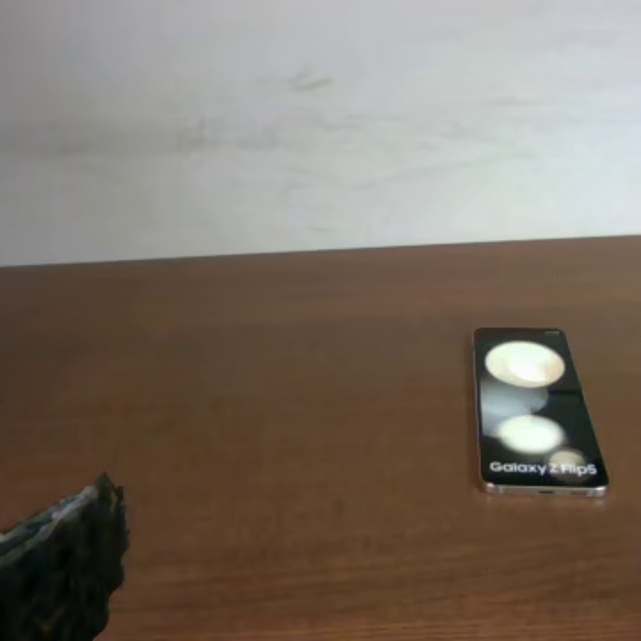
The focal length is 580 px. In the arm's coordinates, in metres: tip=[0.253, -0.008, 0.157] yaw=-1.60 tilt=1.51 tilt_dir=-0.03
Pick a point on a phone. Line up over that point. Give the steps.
Phone: at (538, 447)
Spot straight below the gripper: below the picture
Offset right in the picture ~ 0.073 m
Offset up in the picture ~ 0.196 m
Picture right, in the arm's axes = (cos(yaw), sin(yaw)) = (cos(-1.60), sin(-1.60)) = (-0.029, -1.000)
Picture up, in the arm's axes = (-sin(yaw), cos(yaw)) = (1.000, -0.029)
Move = offset right * picture right + offset up * picture up = 0.073 * (-0.029, -1.000) + 0.196 * (1.000, -0.029) = (0.194, -0.079) m
Target = tip + move = (0.253, -0.008) + (0.194, -0.079) = (0.447, -0.087) m
Distance to move = sqrt(0.194**2 + (-0.079)**2) = 0.209 m
Already lined up (within 0.02 m)? 0.209 >= 0.02, so no
